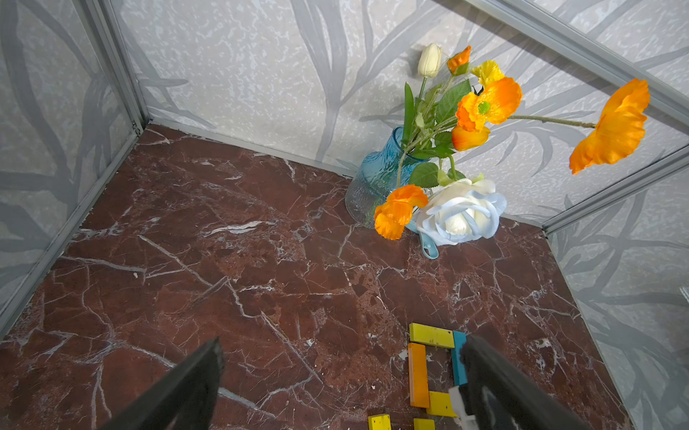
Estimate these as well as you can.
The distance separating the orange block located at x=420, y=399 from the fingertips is 39.9 centimetres.
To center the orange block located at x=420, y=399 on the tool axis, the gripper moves 12.6 centimetres right and 34.3 centimetres down.
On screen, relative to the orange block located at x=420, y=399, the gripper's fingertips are higher.
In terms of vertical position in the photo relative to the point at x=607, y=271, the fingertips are further down.
